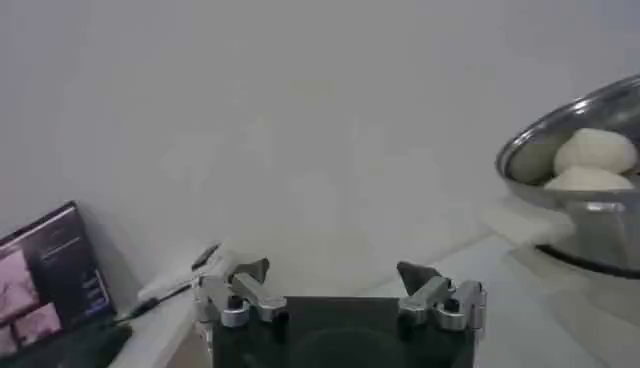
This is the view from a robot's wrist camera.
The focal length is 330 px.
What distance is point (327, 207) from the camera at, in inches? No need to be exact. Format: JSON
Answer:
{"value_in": 26}
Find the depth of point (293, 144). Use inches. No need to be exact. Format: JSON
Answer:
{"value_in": 25}
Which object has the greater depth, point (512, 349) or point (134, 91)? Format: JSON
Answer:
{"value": "point (134, 91)"}
